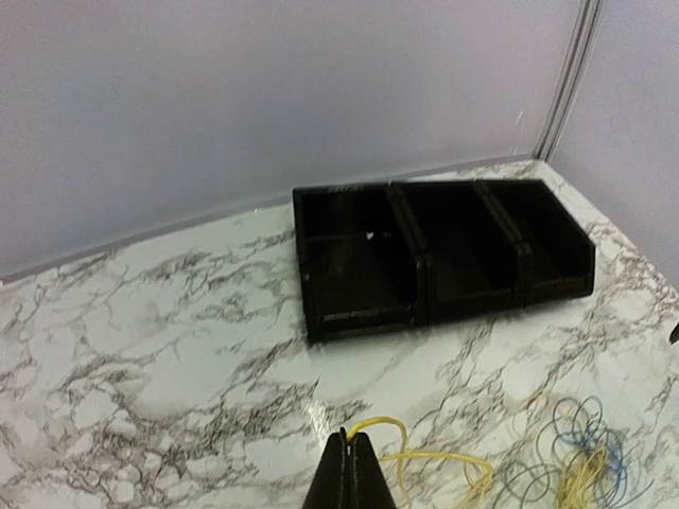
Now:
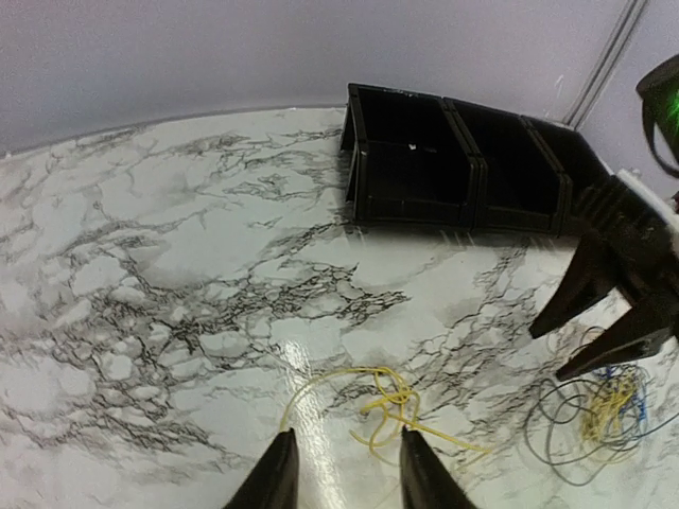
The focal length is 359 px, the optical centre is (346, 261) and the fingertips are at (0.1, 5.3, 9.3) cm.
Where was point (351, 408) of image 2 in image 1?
out of view
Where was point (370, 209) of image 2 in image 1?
[321, 328]
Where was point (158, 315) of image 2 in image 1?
[149, 445]
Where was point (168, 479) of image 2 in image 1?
out of view
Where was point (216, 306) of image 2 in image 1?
[197, 434]
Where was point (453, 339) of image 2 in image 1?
[415, 439]
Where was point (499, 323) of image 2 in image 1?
[463, 414]
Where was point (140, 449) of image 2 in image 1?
out of view
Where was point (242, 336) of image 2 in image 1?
[221, 459]
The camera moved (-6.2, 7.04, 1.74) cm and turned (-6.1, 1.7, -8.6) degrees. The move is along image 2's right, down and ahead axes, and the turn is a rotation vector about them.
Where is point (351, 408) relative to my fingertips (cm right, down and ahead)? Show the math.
Match in image 1: out of view, so can't triangulate
Estimated depth ≈ 25.3 cm
Right of the camera ≈ 0.4 cm
Down from the camera ≈ 11.0 cm
Offset = (right, down, depth) − fingertips = (0.4, 11.0, 25.3) − (0.1, 5.3, 9.3) = (0.3, 5.7, 16.0) cm
Between the fingers? no
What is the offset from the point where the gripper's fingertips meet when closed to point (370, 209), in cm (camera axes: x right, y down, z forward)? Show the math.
Match in image 1: (321, 328)
Lens distortion: small
Corrected for the turn = (321, 328) rotated by (6.1, -1.7, 8.6) degrees = (304, 284)
Shift in y = 284 − 209 = 75 px
Pixels from centre = 284 − 261 = 23 px
Depth = (focal length × move down − pixels from centre × move ahead) / shift = (359 × 7.04 − 23 × 1.74) / 75 = (2527.36 − 40.02) / 75 = 2487.34 / 75 = 33.2 cm
Right of the camera = (x − centre x) × depth / focal length = (370 − 346) × 33.2 / 359 = 2.2 cm
Down from the camera = (y − centre y) × depth / focal length = (209 − 261) × 33.2 / 359 = -4.8 cm
Offset = (right, down, depth) − fingertips = (2.2, -4.8, 33.2) − (0.1, 5.3, 9.3) = (2.1, -10.1, 23.9) cm
Between the fingers? no
